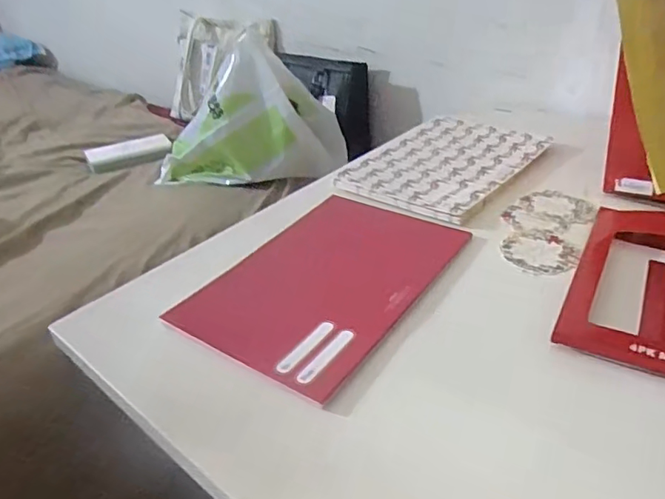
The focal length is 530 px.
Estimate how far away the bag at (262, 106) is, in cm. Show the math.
Edges: (162, 161), (347, 161)
Real span ≈ 31.2 cm
Span in pixels = 347 - 162 = 185 px
Depth = focal length * real span / span in pixels = 530 * 31.2 / 185 = 89.4 cm
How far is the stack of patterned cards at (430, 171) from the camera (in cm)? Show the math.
Edges: (334, 186), (551, 140)
Real span ≈ 28.5 cm
Span in pixels = sqrt((551 - 334)^2 + (186 - 140)^2) = 222 px
Depth = focal length * real span / span in pixels = 530 * 28.5 / 222 = 68.0 cm
